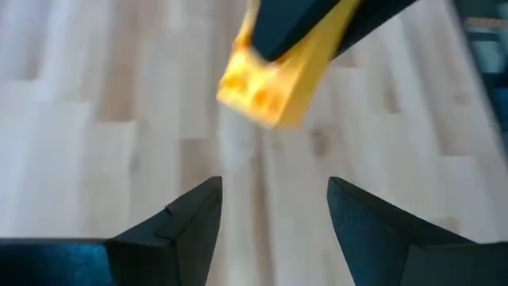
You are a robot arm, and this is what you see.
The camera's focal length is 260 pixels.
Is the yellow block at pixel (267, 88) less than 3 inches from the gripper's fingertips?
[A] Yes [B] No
A
